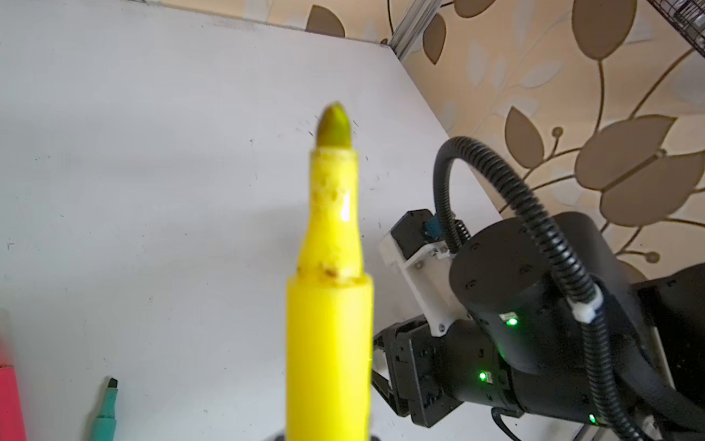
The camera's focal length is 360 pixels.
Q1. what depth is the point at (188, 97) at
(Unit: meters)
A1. 0.436 m.

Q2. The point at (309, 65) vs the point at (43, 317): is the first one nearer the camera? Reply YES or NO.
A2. NO.

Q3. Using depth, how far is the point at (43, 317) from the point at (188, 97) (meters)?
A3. 0.279 m.

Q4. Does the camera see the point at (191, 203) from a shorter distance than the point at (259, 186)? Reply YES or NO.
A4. YES.

